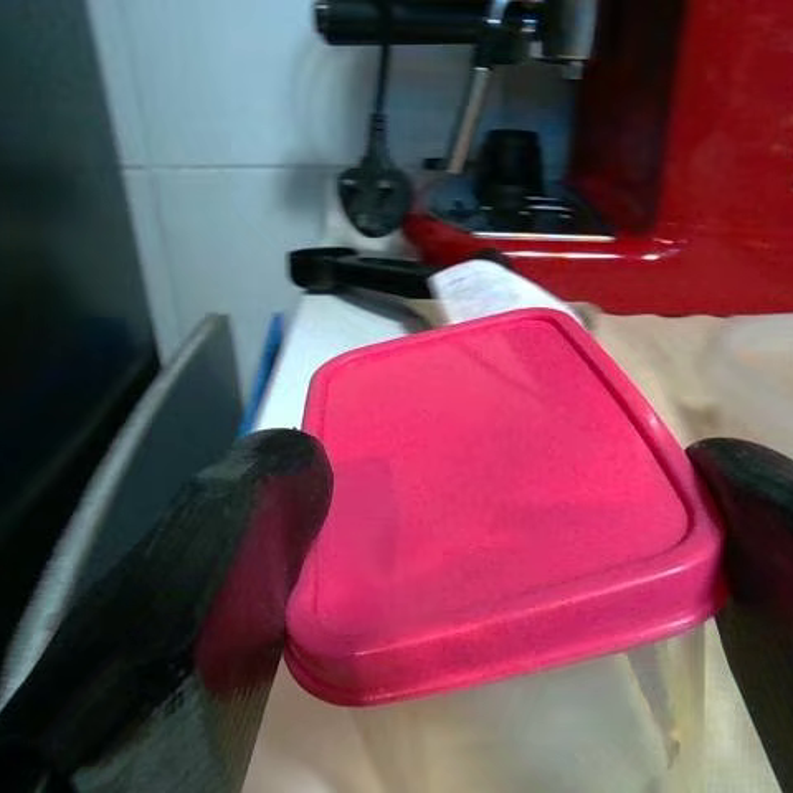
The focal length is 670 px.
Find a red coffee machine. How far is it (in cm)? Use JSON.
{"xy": [679, 213], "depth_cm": 36.1}
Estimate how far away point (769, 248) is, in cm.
37.0
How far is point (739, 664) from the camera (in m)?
0.085
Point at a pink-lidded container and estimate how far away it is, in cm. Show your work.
Position in the image: (506, 593)
Edges: (311, 551), (719, 551)
Apparent size = 719 - 311 = 408 px
Physical size ≈ 5.7 cm
Distance from the camera = focal length * physical size / apparent size = 670 * 5.7 / 408 = 9.4 cm
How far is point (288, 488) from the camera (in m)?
0.088
